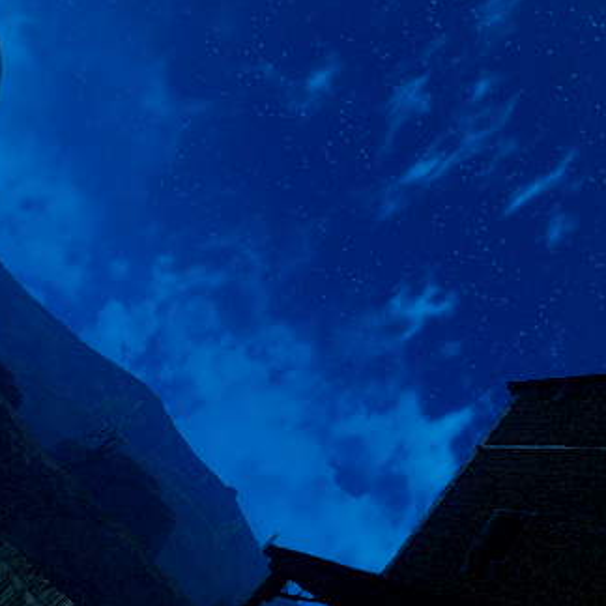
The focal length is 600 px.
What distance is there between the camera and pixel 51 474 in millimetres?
27960

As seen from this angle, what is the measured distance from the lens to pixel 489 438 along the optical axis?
13635mm

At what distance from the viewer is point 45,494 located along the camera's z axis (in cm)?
2589

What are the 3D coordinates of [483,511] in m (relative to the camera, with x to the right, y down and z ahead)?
(3.56, 4.19, 11.46)

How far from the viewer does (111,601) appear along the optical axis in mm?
22934

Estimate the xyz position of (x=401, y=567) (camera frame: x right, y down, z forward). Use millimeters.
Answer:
(1937, 5298, 11242)

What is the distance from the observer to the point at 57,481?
90.9 ft

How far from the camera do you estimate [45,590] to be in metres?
5.10

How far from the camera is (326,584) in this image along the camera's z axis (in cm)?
868

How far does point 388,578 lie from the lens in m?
7.74

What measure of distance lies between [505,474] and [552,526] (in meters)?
2.07

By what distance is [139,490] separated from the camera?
37578 millimetres

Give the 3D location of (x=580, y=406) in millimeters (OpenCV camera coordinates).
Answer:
(5913, 2326, 12840)
